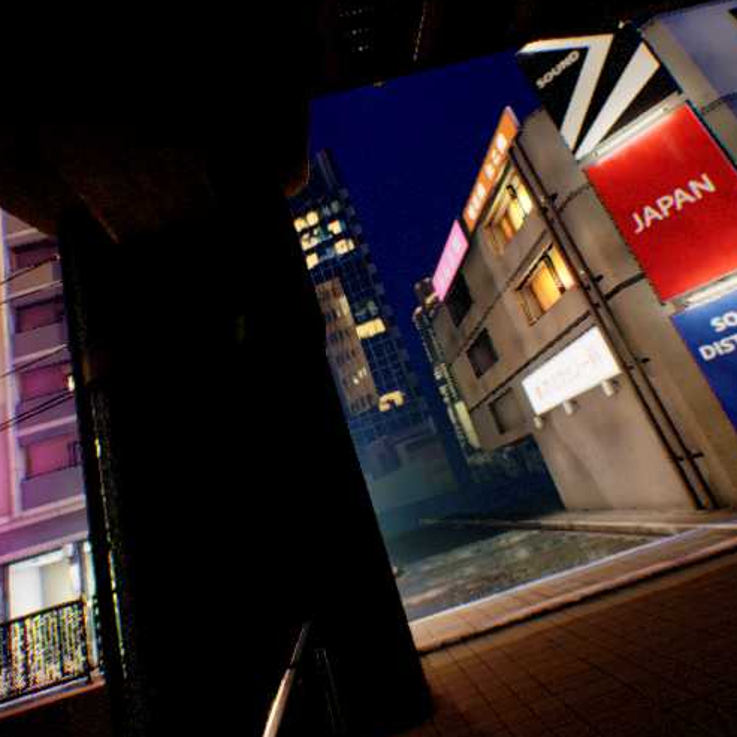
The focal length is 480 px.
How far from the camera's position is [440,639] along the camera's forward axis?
7.47 m

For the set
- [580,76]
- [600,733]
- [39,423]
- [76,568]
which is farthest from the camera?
[39,423]

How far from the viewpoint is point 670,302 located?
1280 centimetres

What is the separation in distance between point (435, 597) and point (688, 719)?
923 centimetres

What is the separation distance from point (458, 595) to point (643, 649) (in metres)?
7.20

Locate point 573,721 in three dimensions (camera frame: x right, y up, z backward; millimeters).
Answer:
(1694, -2948, -4404)

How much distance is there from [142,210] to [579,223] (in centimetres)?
1241

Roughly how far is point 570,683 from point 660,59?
1461cm

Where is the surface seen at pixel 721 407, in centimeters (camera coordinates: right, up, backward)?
(816, -84, -1206)

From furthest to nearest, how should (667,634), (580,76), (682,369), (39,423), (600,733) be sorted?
(39,423), (580,76), (682,369), (667,634), (600,733)

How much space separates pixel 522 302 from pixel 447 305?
8.21m

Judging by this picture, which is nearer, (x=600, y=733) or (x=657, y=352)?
(x=600, y=733)

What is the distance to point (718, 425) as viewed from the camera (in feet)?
39.8

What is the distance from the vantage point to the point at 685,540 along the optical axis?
10117 mm

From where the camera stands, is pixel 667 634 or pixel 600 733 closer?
pixel 600 733

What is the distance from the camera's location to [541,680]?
5.32 metres

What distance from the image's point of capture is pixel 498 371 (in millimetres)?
22898

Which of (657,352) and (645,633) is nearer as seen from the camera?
(645,633)

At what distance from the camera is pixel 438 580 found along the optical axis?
14.7m

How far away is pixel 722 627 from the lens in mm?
5406

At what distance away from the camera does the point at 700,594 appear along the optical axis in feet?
21.3

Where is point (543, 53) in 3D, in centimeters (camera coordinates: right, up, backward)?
(525, 961, -1447)

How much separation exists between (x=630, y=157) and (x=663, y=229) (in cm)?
218
